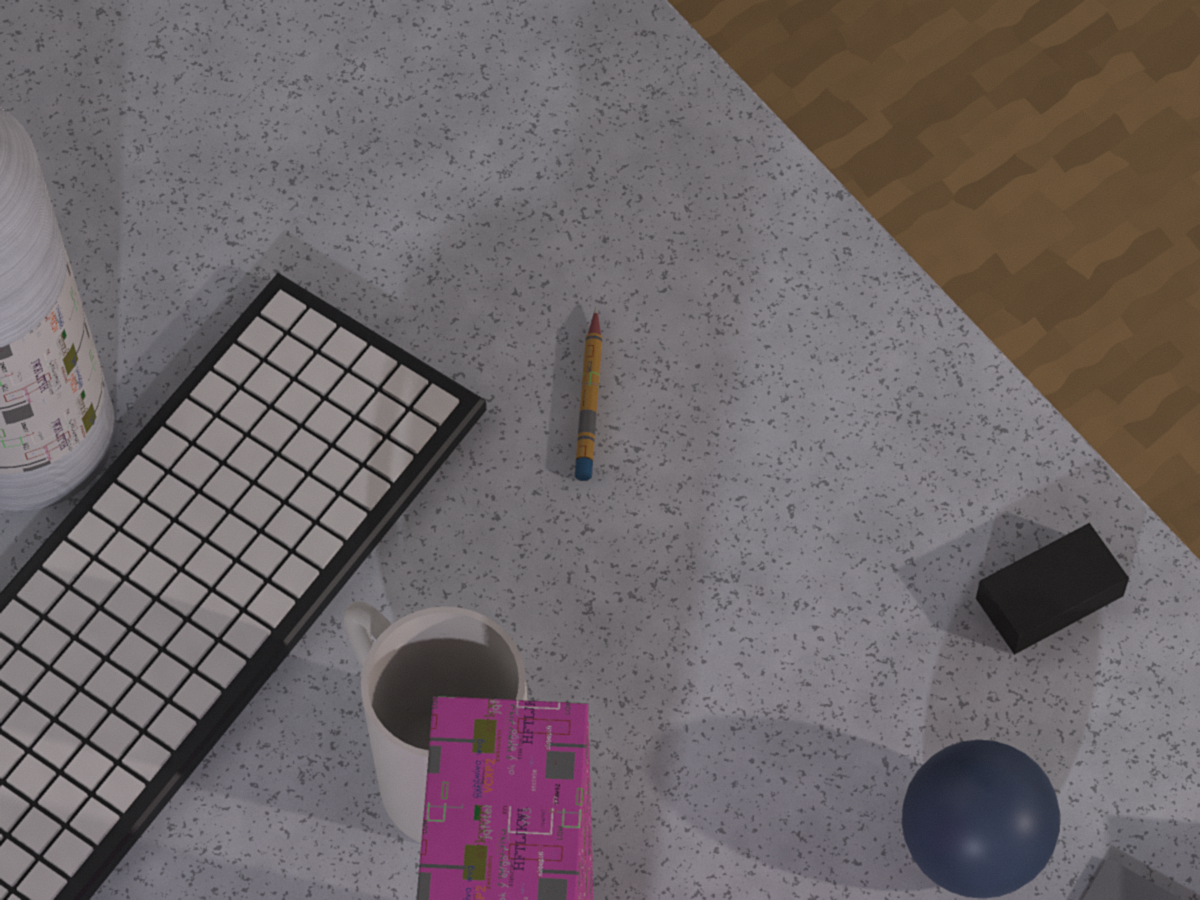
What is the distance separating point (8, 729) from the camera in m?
1.46

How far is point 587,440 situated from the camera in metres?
1.54

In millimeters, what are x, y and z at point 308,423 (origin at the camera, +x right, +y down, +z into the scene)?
(-143, -13, 1536)

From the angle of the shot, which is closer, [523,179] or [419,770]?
[419,770]

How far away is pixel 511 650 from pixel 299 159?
36.9cm

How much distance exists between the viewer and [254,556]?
1502 millimetres

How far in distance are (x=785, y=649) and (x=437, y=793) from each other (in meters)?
0.37

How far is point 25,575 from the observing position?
1.50 m

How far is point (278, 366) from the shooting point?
155.3 cm

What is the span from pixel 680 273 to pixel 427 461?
0.560 ft

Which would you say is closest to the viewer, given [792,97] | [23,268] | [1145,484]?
[23,268]

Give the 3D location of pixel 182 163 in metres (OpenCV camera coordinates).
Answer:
(-0.217, -0.149, 1.628)

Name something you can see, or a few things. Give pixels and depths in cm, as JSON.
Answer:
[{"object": "block", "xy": [1052, 588], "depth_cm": 148.7}]

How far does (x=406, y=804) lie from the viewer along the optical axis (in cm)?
141.4

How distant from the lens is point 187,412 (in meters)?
1.54

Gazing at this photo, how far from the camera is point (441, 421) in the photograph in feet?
5.04

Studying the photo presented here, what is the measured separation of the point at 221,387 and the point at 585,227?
0.21 meters

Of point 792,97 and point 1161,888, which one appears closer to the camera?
point 1161,888
